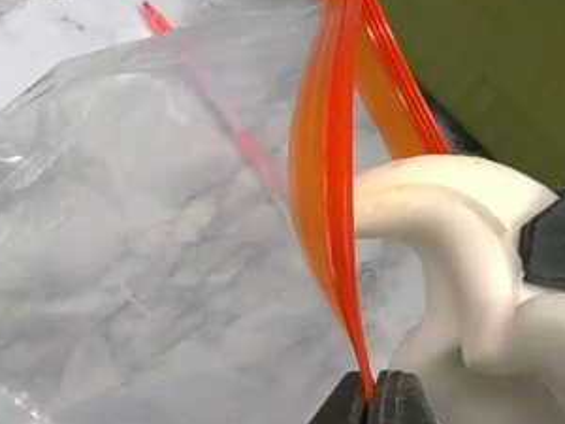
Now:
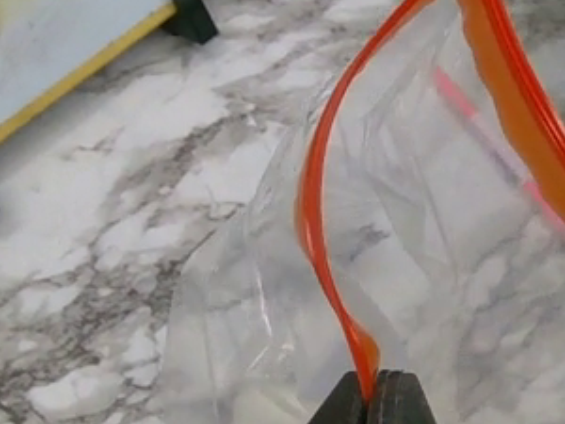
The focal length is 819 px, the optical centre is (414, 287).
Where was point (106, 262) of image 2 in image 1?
out of view
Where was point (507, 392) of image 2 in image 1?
[212, 327]
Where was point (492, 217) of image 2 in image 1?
[207, 161]
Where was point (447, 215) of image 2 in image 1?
[157, 151]
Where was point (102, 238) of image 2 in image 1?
out of view
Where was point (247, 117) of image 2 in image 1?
out of view
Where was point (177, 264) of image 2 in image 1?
out of view
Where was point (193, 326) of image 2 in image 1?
out of view
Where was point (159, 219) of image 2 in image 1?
out of view
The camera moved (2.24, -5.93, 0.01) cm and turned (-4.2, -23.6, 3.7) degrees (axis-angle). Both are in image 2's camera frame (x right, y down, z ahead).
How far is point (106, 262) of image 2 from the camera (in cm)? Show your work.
In image 1: out of view, so can't triangulate
Depth by eye ≈ 38.9 cm
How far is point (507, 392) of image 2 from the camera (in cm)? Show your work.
In image 1: (212, 327)
Lens distortion: small
Corrected for the turn = (212, 327) rotated by (4.2, 23.6, -3.7) degrees = (556, 268)
Parallax in y = 268 − 392 = -124 px
Pixels from centre = 268 − 287 = -19 px
Depth = (focal length × move down − pixels from centre × move ahead) ÷ parallax = (819 × (-5.93) − (-19) × 0.01) ÷ (-124) = (-4856.67 − (-0.19)) ÷ (-124) = -4856.48 ÷ (-124) = 39.2 cm
